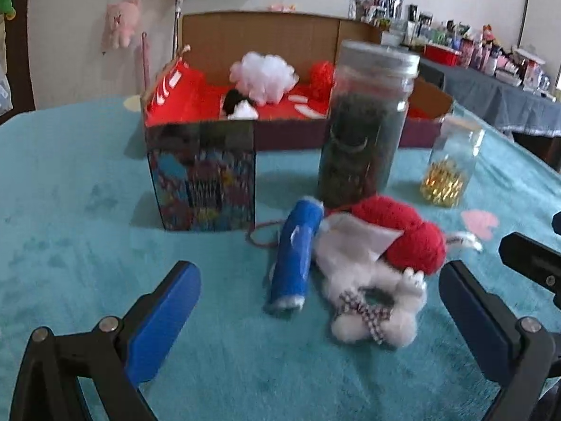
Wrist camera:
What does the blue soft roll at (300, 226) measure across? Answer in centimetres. 2.0 centimetres
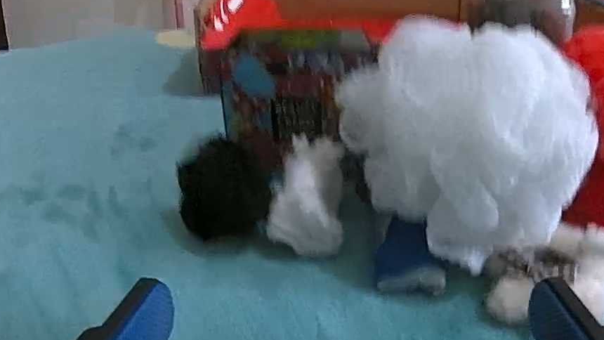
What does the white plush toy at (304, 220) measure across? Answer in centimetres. 2.6 centimetres
